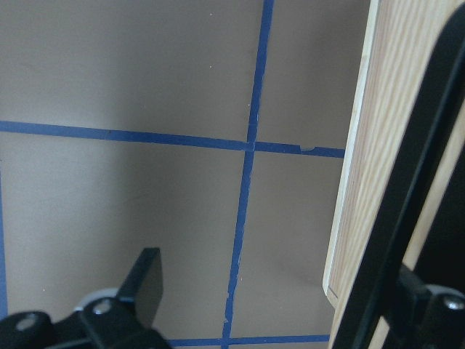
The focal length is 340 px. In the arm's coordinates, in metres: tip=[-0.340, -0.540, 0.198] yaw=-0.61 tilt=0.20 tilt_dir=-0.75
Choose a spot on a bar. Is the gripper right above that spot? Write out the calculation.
Bar: at (414, 181)
Spot straight below the gripper: (216, 167)
Gap right in the picture ~ 0.034 m
Gap up in the picture ~ 0.048 m, after correcting for the viewing angle (in raw pixels, the point is below the landing spot)
Picture right, in the arm's axes = (cos(yaw), sin(yaw)) = (cos(-0.61), sin(-0.61)) = (0.820, -0.573)
Picture up, in the arm's axes = (-sin(yaw), cos(yaw)) = (0.573, 0.820)
Move = gap right * picture right + gap up * picture up = 0.034 * (0.820, -0.573) + 0.048 * (0.573, 0.820) = (0.055, 0.020) m
New position = tip + move = (-0.340, -0.540) + (0.055, 0.020) = (-0.285, -0.520) m
Length of the move = sqrt(0.055**2 + 0.020**2) = 0.059 m
Lined up (within 0.02 m)? 0.059 >= 0.02, so no
